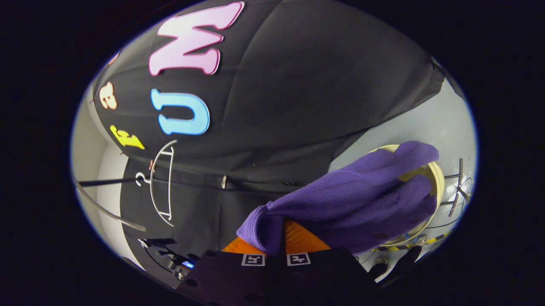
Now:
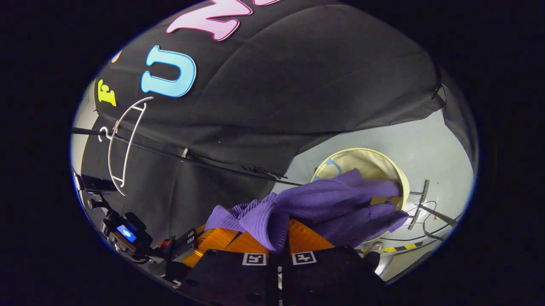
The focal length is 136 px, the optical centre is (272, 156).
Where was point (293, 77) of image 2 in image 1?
[299, 89]
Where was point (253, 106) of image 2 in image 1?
[274, 126]
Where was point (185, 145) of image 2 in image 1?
[223, 173]
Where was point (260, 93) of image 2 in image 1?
[276, 113]
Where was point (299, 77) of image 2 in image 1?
[305, 87]
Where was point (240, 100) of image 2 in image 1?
[259, 123]
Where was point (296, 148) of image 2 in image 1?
[331, 154]
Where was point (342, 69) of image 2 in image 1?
[342, 66]
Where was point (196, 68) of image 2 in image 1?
[206, 104]
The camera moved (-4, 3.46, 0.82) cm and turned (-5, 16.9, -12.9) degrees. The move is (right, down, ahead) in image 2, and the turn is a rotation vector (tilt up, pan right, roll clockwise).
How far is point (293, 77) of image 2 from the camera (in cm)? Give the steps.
Match in image 1: (299, 89)
Lens distortion: too large to triangulate
Depth: about 42.4 cm
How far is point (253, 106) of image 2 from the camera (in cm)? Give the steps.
Match in image 1: (274, 126)
Lens distortion: too large to triangulate
Depth: about 58.3 cm
